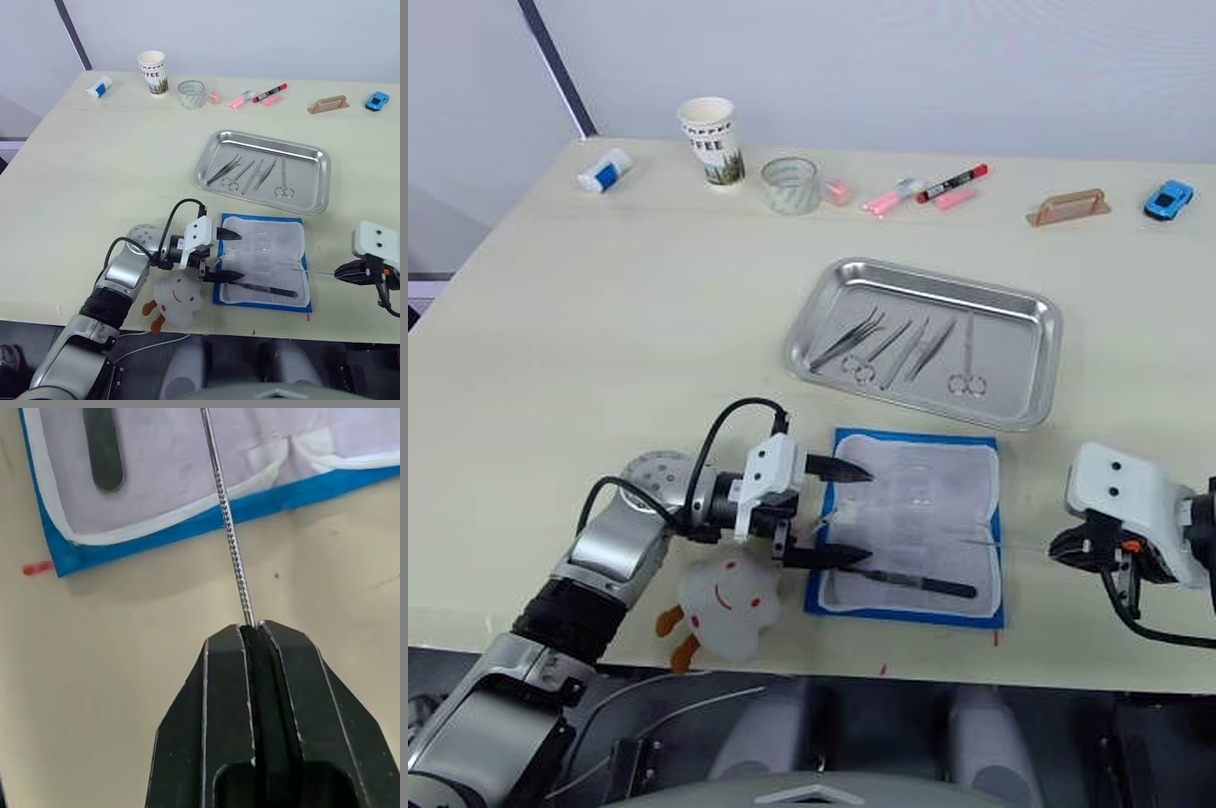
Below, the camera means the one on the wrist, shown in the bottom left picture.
Comparing point x=343, y=605 and point x=15, y=642, the more distant object is point x=15, y=642.
In this image, the depth of point x=165, y=475 is roughly 14.6 centimeters.
Out of point x=359, y=492 and point x=60, y=453, closest to the camera is point x=359, y=492.
The range from the camera to point x=26, y=674 is 15.5 centimeters.
